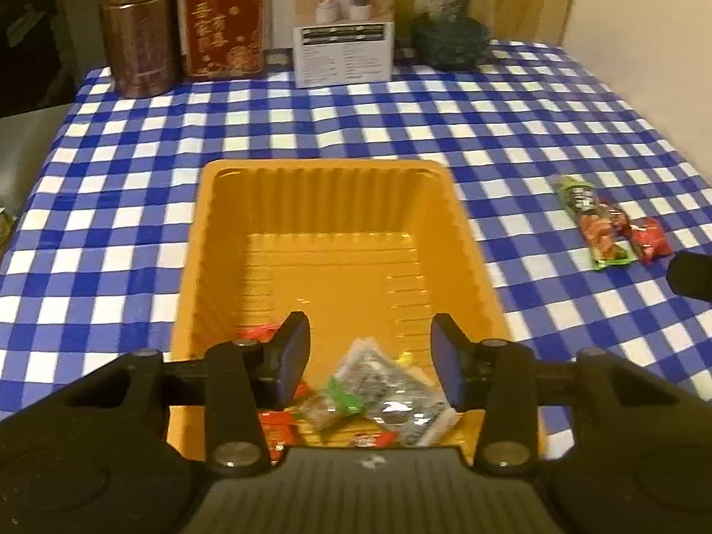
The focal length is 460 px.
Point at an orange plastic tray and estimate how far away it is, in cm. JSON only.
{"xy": [322, 215], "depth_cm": 40.7}
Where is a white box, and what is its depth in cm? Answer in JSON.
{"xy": [344, 12], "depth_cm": 54.4}
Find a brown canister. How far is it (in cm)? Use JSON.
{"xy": [138, 22], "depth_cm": 49.7}
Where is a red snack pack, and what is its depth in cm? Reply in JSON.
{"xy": [650, 239], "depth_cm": 40.2}
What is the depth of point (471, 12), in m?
0.60
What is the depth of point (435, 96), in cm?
61.3
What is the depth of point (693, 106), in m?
0.53
